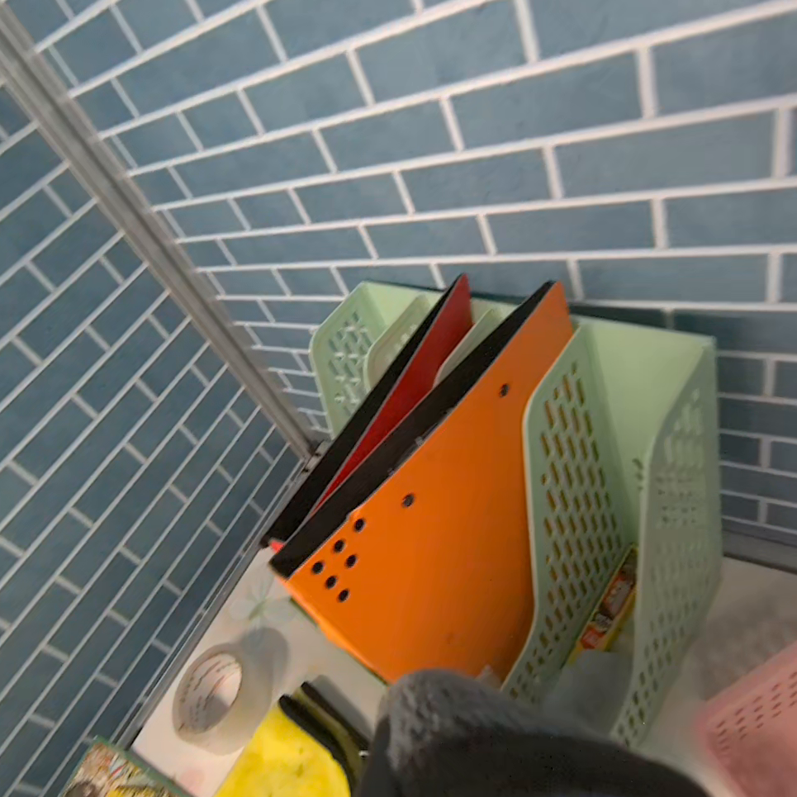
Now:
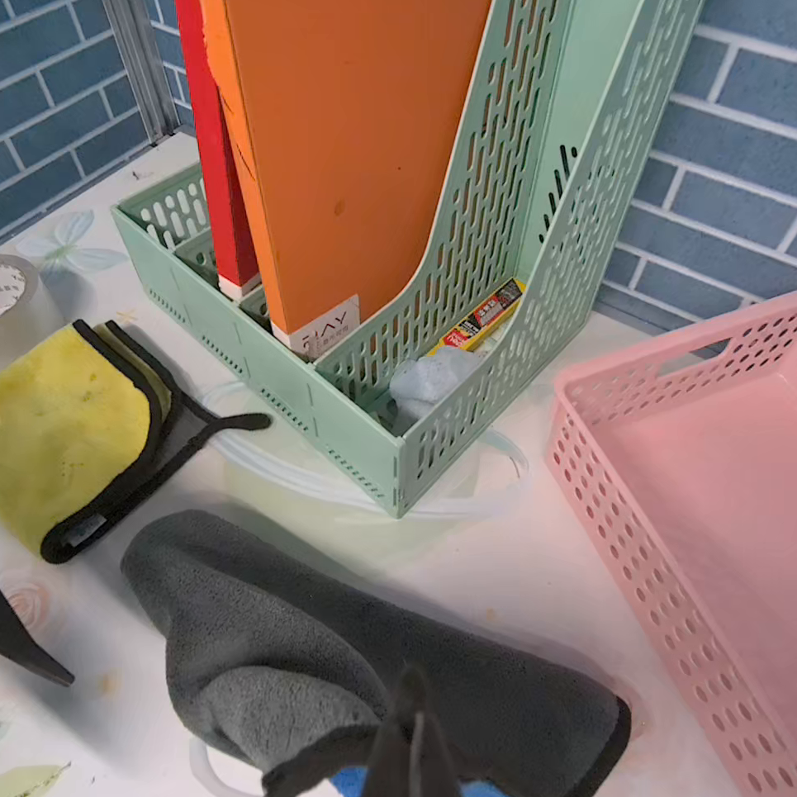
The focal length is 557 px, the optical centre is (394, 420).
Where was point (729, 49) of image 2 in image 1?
[767, 362]
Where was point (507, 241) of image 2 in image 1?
[613, 530]
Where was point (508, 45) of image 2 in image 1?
[551, 453]
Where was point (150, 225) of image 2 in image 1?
hidden
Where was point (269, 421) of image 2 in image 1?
hidden
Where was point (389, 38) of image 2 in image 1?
[451, 528]
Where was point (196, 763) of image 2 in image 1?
out of view
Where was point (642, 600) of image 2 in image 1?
out of view
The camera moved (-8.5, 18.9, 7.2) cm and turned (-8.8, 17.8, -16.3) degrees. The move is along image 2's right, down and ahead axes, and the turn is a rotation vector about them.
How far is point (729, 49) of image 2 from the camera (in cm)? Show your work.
Same point in image 1: (767, 362)
Lens distortion: small, but non-square pixels can throw off triangulation
Depth ≈ 37.6 cm
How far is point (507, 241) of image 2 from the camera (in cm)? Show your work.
Same point in image 1: (613, 530)
Lens distortion: small, but non-square pixels can throw off triangulation
Depth ≈ 48.9 cm
